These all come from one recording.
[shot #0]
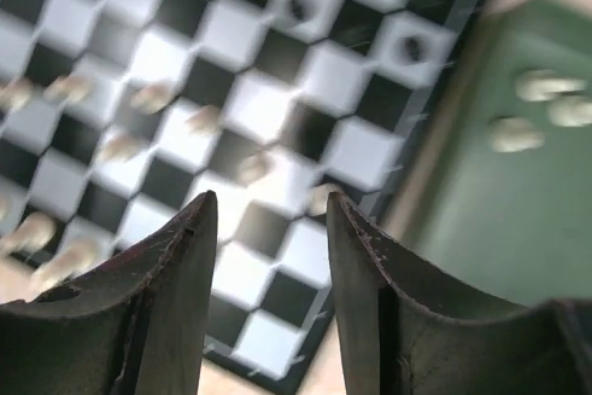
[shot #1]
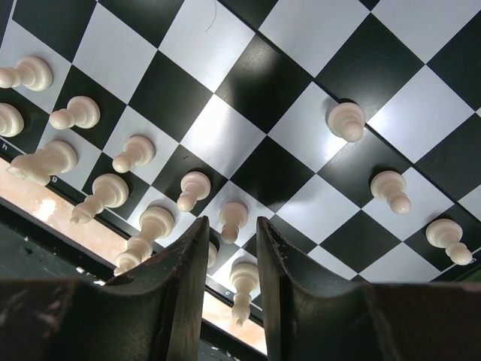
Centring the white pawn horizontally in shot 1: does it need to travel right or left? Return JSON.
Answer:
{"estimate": "right"}
